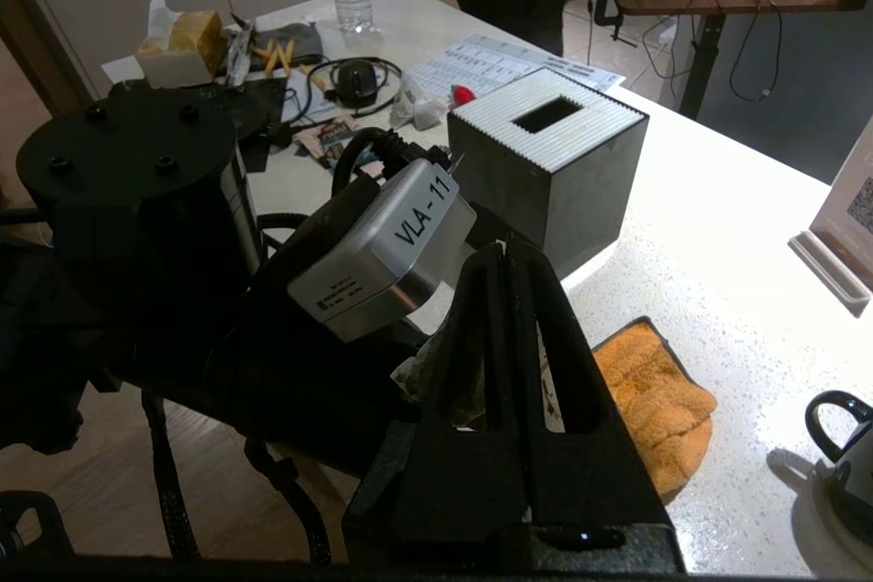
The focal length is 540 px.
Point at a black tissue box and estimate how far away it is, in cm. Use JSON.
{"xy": [547, 165], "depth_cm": 45.1}
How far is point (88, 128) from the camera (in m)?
0.17
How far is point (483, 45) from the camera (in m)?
0.95
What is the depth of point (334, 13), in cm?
108.9
